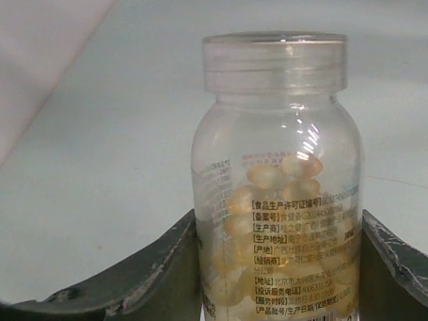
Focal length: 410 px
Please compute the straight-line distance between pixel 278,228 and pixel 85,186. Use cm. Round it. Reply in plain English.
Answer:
Estimated: 49 cm.
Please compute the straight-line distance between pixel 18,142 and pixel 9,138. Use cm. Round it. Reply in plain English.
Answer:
Estimated: 1 cm.
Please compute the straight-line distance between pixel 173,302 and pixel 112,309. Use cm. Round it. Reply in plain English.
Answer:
Estimated: 3 cm.
